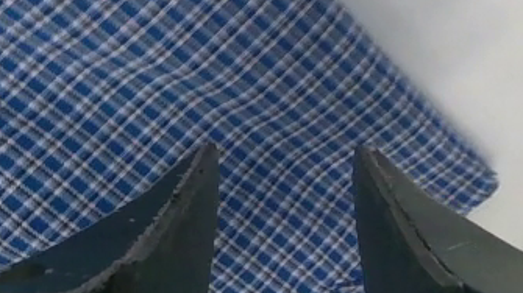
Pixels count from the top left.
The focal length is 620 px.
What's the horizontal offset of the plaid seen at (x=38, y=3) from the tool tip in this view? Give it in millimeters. left: 65
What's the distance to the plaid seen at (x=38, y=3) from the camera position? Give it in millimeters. 164
